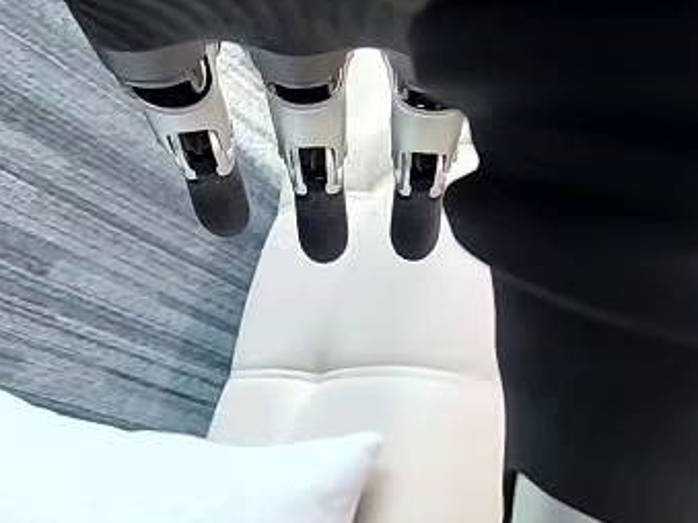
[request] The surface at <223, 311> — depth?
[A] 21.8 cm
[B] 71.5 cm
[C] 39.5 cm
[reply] [B]
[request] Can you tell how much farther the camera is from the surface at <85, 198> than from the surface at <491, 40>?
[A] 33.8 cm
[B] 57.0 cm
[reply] [B]
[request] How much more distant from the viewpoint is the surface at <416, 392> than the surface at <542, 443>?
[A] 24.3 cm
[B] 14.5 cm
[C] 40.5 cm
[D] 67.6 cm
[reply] [C]
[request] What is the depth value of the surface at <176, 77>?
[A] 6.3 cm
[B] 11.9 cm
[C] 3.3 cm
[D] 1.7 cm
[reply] [B]
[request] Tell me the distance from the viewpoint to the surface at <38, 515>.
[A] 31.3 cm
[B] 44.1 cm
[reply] [B]
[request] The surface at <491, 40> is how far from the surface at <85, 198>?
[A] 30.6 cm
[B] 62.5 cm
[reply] [B]
